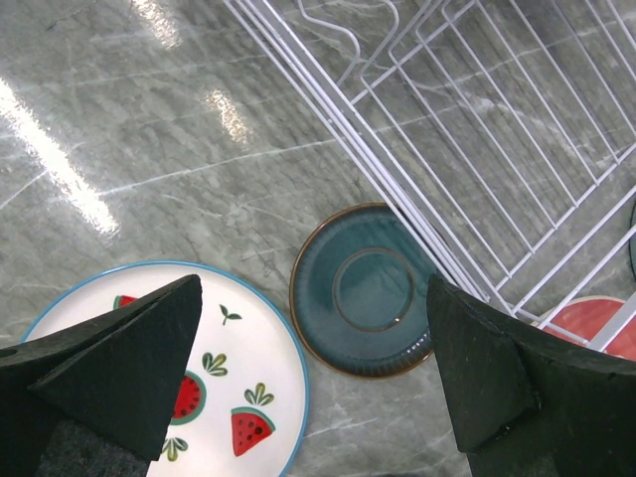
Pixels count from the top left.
If the robot picked up the watermelon-print plate at (241, 406), it would carry it to the dark teal plate at (361, 273) by moving it to the right in the frame.
To avoid the dish rack at (484, 113), the gripper should sidestep left.
The watermelon-print plate at (241, 406) is the target; the vertical direction the dish rack at (484, 113) needs to travel in the image is down.
For the watermelon-print plate at (241, 406) versus the dark teal plate at (361, 273) in the camera frame, the vertical direction is down.
